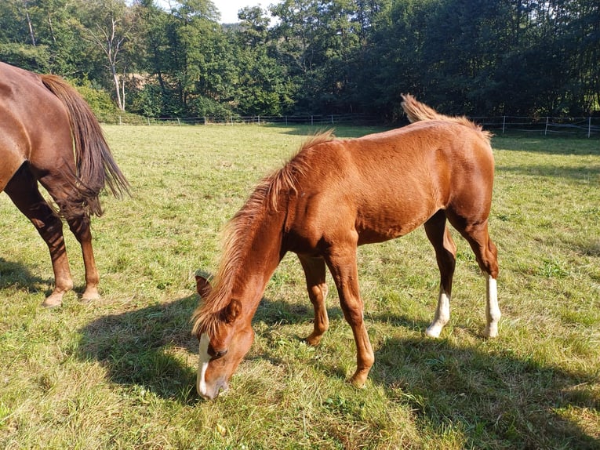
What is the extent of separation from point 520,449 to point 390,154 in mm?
2082

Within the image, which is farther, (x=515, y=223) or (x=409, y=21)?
(x=409, y=21)

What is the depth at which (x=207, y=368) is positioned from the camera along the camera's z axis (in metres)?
2.23

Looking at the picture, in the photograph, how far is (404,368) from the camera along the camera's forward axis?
2.76 meters

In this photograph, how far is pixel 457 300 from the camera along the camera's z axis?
12.3ft

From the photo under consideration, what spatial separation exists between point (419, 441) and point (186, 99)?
167ft

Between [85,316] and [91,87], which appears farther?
[91,87]

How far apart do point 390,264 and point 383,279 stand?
0.47 metres

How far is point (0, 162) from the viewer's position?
3.07 m

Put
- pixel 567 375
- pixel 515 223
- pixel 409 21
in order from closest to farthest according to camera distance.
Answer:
pixel 567 375, pixel 515 223, pixel 409 21

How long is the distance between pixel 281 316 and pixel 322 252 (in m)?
1.41

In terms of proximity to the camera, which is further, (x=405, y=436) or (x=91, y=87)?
(x=91, y=87)

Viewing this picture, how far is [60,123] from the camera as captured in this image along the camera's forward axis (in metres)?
3.57

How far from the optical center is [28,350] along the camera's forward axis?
9.45 feet

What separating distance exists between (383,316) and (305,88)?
147 ft

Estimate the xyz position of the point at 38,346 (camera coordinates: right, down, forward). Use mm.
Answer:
(-2197, 1020, 2936)

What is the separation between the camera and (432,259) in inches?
193

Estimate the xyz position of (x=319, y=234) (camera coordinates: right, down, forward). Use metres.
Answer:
(0.13, 0.06, 2.35)

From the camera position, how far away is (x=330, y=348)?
3064 mm

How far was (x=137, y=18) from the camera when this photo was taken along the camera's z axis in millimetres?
45342

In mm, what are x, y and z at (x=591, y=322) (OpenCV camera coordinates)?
(2725, 912, 3252)

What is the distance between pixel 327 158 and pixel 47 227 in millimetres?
3101

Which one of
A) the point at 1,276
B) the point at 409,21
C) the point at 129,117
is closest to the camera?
the point at 1,276
